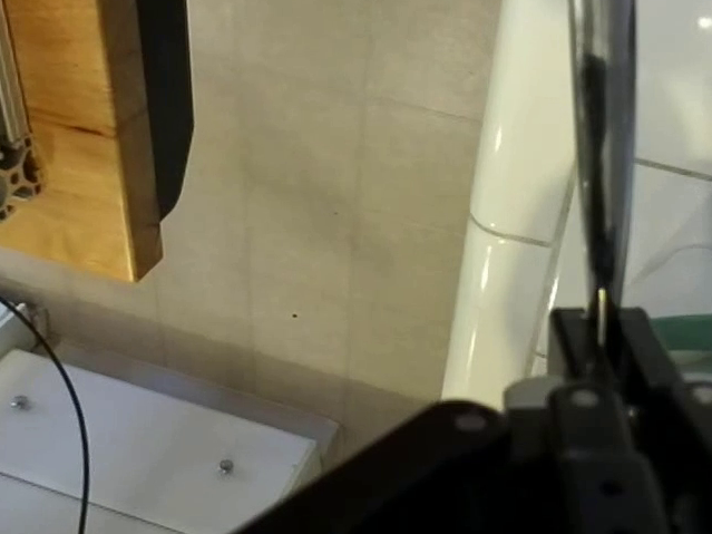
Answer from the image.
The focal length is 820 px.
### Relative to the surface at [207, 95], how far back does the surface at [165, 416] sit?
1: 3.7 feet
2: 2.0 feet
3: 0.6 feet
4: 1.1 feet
4

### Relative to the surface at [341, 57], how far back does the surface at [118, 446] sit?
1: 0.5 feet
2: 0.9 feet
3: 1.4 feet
3

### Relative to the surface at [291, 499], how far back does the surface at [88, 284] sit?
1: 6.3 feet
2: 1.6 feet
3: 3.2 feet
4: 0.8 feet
1

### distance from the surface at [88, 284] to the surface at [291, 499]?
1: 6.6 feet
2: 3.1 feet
1

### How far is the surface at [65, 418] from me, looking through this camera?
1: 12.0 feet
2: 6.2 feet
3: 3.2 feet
2

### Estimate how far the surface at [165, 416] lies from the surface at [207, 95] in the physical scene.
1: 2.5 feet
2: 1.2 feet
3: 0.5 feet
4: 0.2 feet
1

